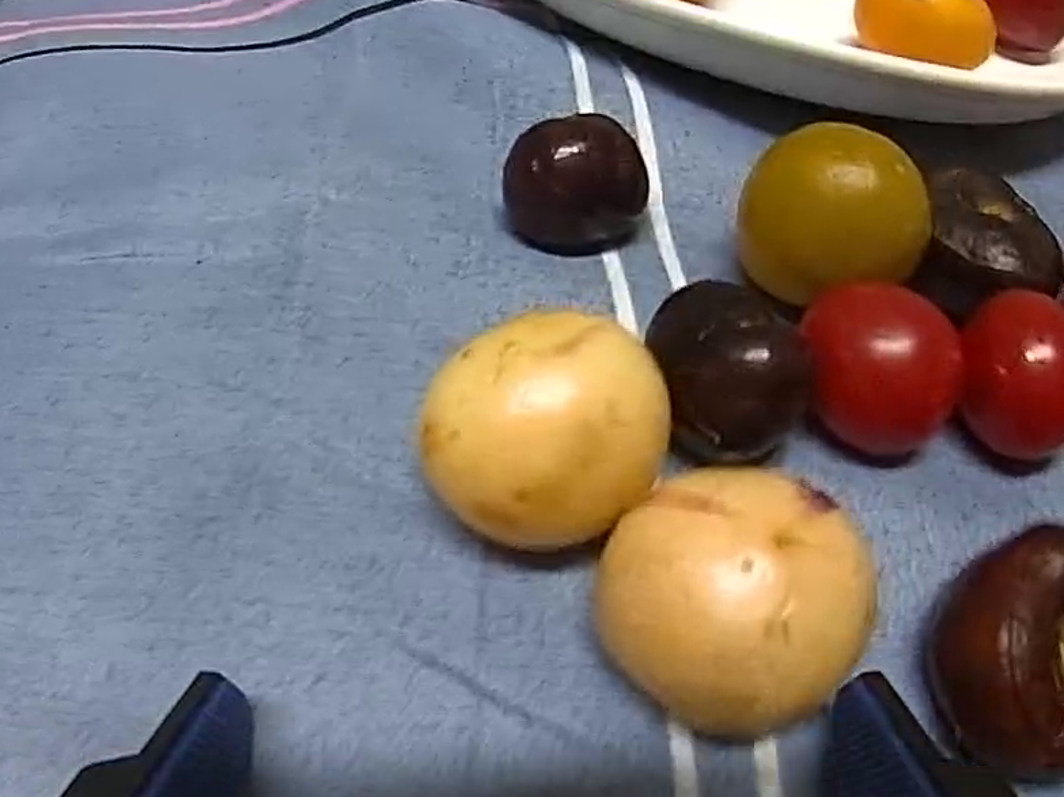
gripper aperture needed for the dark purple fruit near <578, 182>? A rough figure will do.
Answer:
approx. 3 centimeters
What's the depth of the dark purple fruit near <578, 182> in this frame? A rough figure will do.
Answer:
approx. 17 centimeters
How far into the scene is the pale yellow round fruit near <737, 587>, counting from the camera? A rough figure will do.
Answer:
approx. 11 centimeters
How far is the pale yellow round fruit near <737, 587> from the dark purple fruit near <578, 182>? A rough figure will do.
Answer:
approx. 10 centimeters
